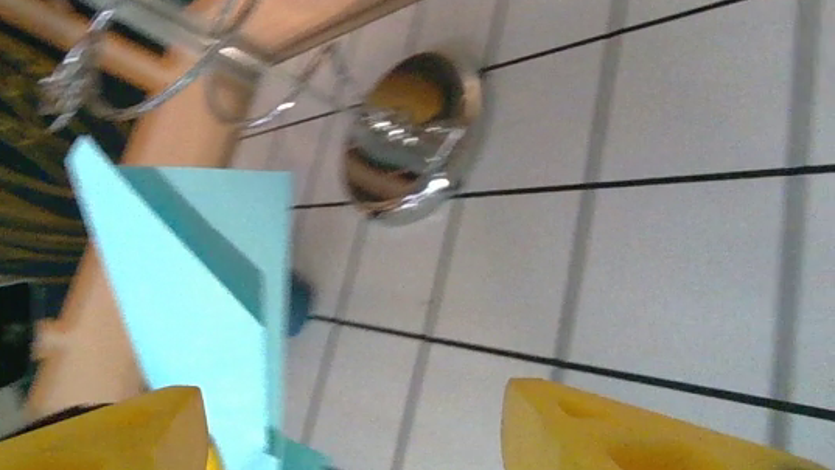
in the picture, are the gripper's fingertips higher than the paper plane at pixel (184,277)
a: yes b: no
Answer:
b
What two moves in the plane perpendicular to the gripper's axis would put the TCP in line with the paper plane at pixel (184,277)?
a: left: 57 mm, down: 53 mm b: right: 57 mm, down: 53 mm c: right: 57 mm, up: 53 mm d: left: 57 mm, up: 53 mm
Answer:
a
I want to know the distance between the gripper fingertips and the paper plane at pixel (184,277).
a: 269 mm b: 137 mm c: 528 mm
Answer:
b
